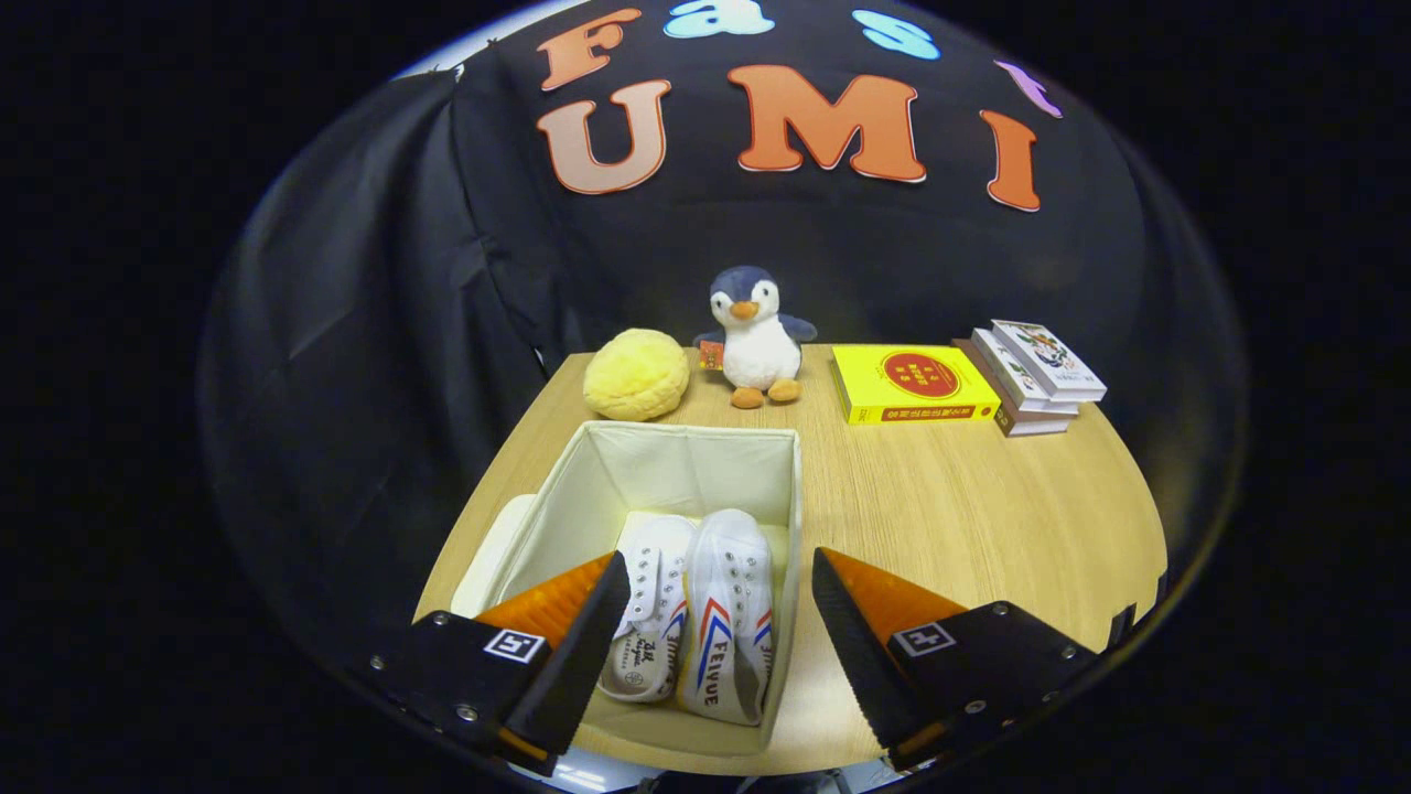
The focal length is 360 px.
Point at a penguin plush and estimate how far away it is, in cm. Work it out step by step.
Position in the image: (753, 336)
Edges: (722, 342), (812, 324)
Apparent span = √((812 − 722)² + (342 − 324)²) = 92 px
Real span ≈ 13.9 cm
Distance from the camera = focal length × real span ÷ apparent span = 360 × 13.9 ÷ 92 = 54.4 cm
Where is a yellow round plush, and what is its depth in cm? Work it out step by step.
Position in the image: (636, 375)
Edges: (584, 372), (690, 378)
Apparent span = √((690 − 584)² + (378 − 372)²) = 106 px
Real span ≈ 16.2 cm
Distance from the camera = focal length × real span ÷ apparent span = 360 × 16.2 ÷ 106 = 55.0 cm
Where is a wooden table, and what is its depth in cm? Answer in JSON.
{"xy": [970, 518], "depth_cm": 34.6}
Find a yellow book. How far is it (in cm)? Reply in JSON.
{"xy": [909, 383], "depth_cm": 51.8}
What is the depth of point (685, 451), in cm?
32.0
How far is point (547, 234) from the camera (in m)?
0.723
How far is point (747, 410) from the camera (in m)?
0.565
